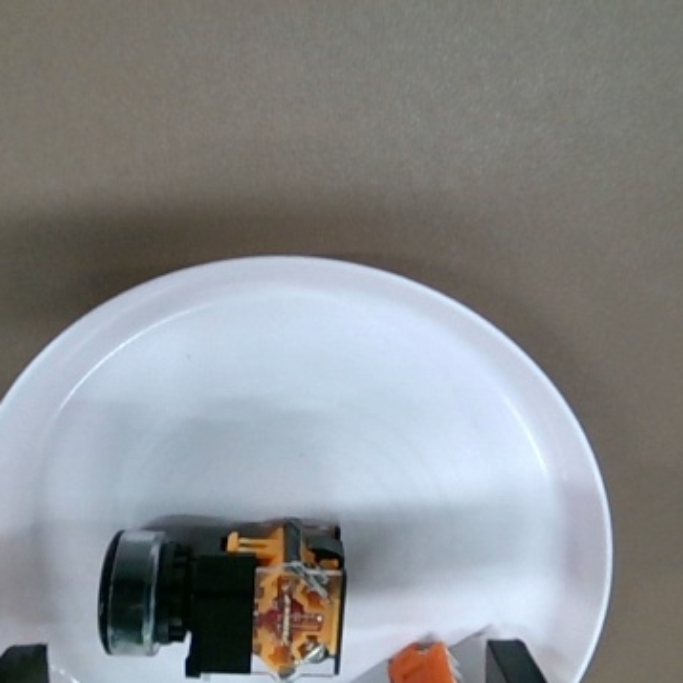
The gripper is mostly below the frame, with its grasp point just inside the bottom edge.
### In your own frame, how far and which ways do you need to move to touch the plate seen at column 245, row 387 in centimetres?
left: 0.9, then up: 5.3, then forward: 5.4

